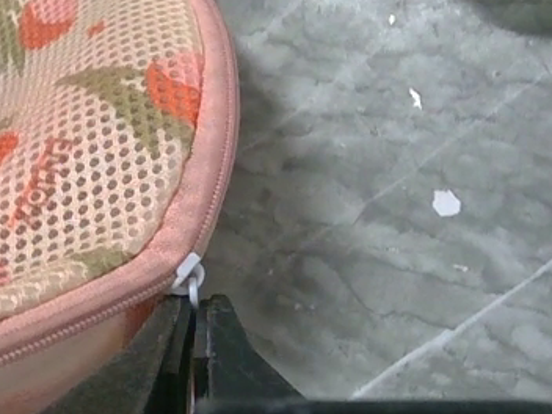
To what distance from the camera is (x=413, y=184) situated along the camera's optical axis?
18.3cm

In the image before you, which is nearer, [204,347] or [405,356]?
[204,347]

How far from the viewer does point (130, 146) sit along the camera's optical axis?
0.480 ft

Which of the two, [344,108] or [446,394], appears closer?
[446,394]

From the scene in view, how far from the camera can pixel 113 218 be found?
0.138m

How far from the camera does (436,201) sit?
0.180 metres

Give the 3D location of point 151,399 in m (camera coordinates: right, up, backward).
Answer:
(-0.016, -0.024, -0.085)

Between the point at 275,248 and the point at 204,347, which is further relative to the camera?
the point at 275,248

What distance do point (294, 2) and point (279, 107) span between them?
0.033m

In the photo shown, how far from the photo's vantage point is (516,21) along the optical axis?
18.0 centimetres

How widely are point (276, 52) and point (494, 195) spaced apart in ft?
0.252

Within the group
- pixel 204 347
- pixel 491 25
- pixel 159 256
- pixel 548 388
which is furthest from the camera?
pixel 491 25

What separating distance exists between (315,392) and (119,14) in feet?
0.370

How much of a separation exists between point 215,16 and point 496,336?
104mm

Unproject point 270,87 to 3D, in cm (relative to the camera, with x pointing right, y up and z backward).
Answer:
(-0.2, 3.6, -20.5)

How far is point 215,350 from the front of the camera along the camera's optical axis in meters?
0.103

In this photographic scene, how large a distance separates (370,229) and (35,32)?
0.112 m

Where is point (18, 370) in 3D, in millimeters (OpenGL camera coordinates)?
(-47, -30, -119)

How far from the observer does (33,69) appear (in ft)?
0.601

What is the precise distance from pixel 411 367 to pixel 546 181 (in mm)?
57

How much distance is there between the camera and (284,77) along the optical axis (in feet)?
0.668

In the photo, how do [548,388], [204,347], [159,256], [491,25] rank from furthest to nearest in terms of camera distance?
[491,25], [548,388], [159,256], [204,347]

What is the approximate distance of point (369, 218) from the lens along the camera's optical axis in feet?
0.610
